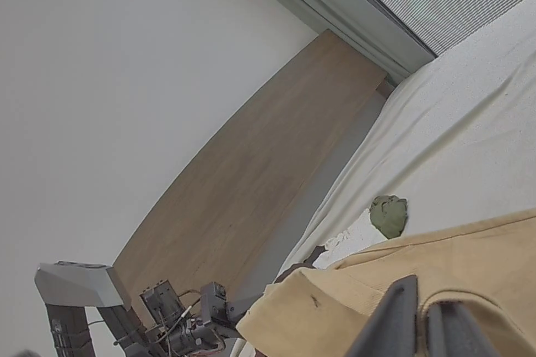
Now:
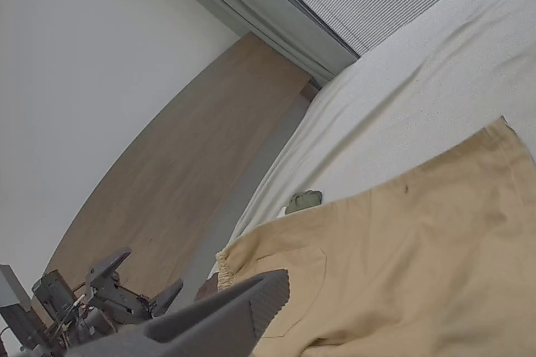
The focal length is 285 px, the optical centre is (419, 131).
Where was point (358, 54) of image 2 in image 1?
[434, 53]
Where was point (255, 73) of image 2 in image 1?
[333, 70]
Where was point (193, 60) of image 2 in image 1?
[274, 57]
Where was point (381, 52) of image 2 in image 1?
[461, 55]
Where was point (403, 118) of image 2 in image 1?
[494, 135]
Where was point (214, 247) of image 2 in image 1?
[290, 235]
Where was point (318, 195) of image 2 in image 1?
[404, 203]
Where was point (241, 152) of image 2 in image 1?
[319, 146]
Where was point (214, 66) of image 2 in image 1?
[294, 63]
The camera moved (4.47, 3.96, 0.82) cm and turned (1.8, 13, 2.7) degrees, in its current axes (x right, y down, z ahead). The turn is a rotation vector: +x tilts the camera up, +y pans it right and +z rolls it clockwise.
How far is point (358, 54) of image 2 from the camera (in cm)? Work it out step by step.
In image 1: (434, 53)
Lens distortion: small
With the camera's turn undone = (434, 53) rotated by (-1.8, -13, -2.7) degrees = (365, 62)
Shift in y = 62 - 54 = 8 px, too small to triangulate
Depth ≈ 136.0 cm
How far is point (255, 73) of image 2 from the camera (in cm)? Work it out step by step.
In image 1: (333, 70)
Lens distortion: too large to triangulate
Depth ≈ 117.1 cm
